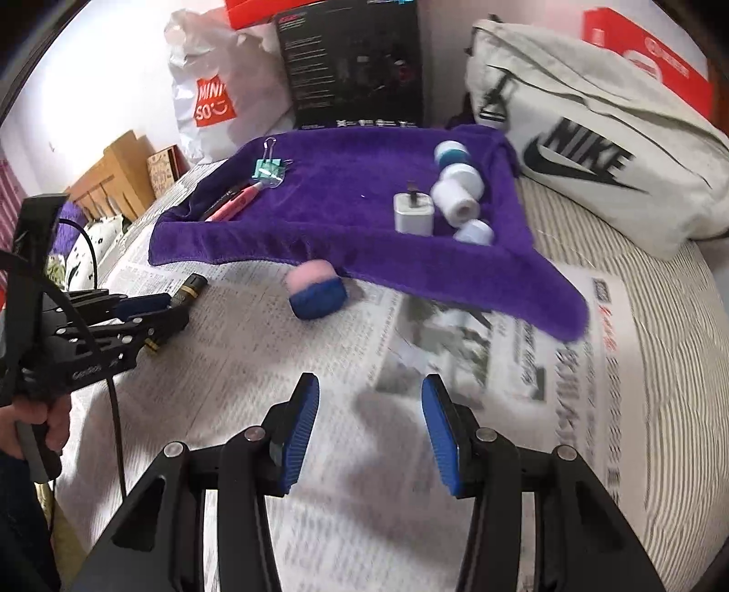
What's the distance between the point at (x=414, y=203) and the point at (x=396, y=375)?
1) 4.6 inches 2) 6.5 inches
-> 1
How far does the camera sit from the point at (x=159, y=439)?
1) 5.1 inches 2) 10.5 inches 3) 44.6 inches 4) 21.7 inches
-> 1
Does the point at (x=336, y=420) or the point at (x=542, y=192) sit farther from the camera?
1) the point at (x=336, y=420) 2) the point at (x=542, y=192)
-> 2
Length of the straight line joining the point at (x=542, y=192) and the point at (x=593, y=317)?
1) 10.6 inches 2) 6.7 inches 3) 2.7 inches 4) 4.2 inches
-> 2
distance from camera to the point at (x=396, y=375)?
1) 6.0 inches 2) 11.4 inches
-> 1
distance from camera to the point at (x=414, y=203)?
1) 12.2 inches 2) 35.6 inches 3) 20.9 inches 4) 7.2 inches
-> 4
Estimate depth: the point at (x=593, y=317).
1) 3.4 inches 2) 5.8 inches
-> 2
What distance separates the point at (x=159, y=421) from the camera?
1) 9.3 inches 2) 3.2 inches 3) 5.4 inches
-> 3
